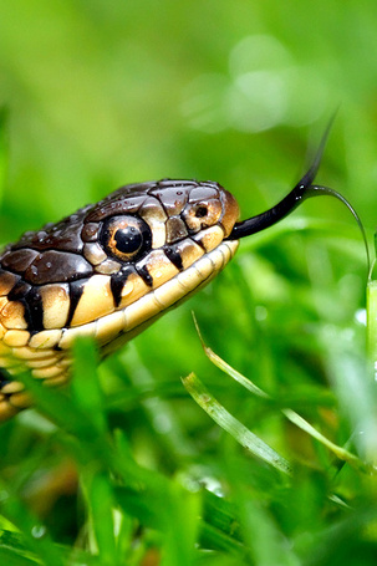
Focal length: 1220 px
(1) Distance from the point at 111,312 to the blade of grass at pixel 284,411?
Options: 4 mm | 7 mm | 14 mm | 26 mm
Solution: 26 mm
(2) What is the Euclidean distance between the point at 195,269 and the point at 88,227? (Unit: mm)
Solution: 14 mm.
(3) How far does the blade of grass at pixel 284,411 lie from the point of view of this shot?
Options: 41 mm | 70 mm | 205 mm | 119 mm
Solution: 119 mm
(4) Less than 90 mm between the lens and the point at 88,227?
Options: Yes | No
Solution: No
